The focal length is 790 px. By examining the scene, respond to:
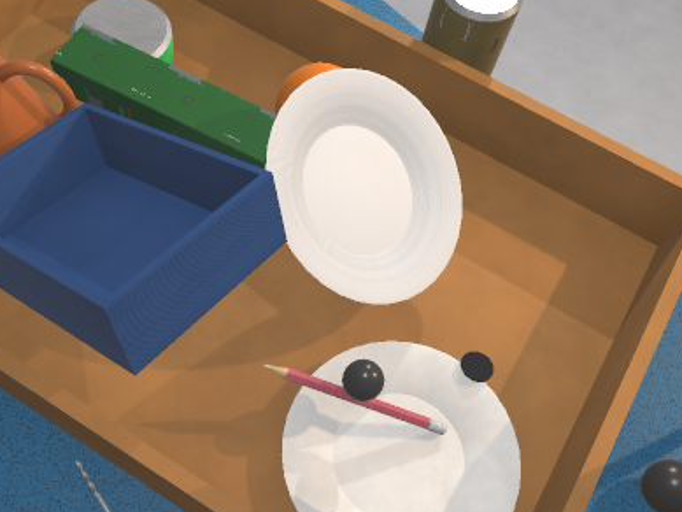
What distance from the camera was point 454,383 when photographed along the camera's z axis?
585 millimetres

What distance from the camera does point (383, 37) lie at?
2.173 ft

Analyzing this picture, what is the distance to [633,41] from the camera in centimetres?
199.7

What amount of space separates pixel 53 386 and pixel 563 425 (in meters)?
0.364

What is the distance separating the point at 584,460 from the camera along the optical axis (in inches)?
20.09

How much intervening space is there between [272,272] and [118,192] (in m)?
0.133

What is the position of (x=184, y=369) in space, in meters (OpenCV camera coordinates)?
(-0.115, 0.083, 0.576)

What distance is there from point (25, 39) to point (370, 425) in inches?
17.97

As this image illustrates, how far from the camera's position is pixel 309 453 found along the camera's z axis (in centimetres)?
54.6

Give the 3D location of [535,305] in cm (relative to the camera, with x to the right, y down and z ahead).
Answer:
(15.4, 4.0, 63.9)

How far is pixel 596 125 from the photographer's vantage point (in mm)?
1855

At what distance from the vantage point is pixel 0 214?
0.551m

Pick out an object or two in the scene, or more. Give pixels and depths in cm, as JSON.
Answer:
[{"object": "ball", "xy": [363, 379], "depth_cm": 52.4}, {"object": "box", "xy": [162, 95], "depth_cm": 59.4}]

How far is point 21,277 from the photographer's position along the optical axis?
474mm
